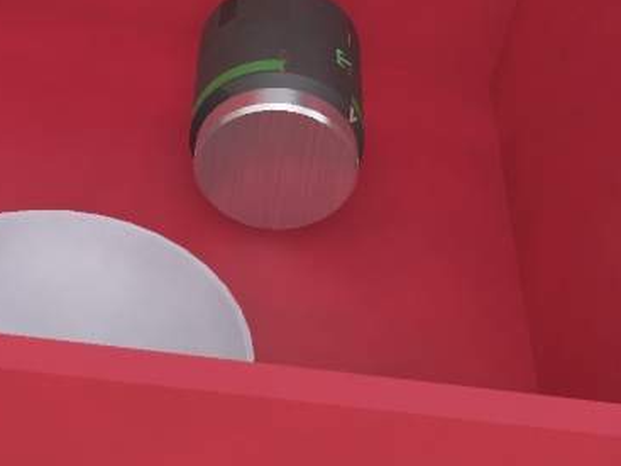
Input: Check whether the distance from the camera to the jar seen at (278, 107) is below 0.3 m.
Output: No
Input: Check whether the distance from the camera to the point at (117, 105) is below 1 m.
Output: Yes
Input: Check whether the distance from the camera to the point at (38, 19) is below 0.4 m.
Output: No
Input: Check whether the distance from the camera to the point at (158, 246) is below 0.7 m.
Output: Yes
